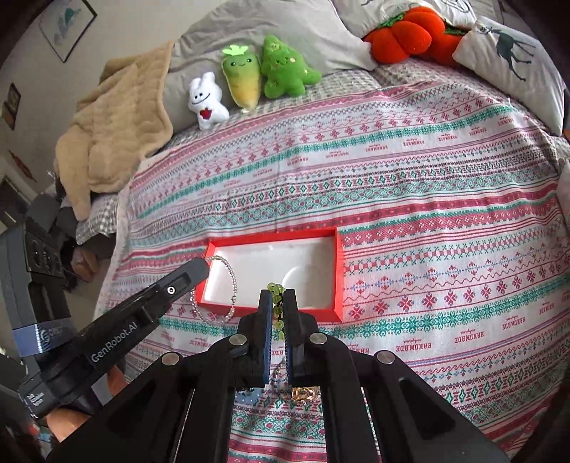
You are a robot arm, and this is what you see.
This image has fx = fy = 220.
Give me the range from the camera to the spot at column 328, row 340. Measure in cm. 8
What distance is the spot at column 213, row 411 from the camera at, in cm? 4
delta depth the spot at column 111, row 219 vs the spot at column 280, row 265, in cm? 51
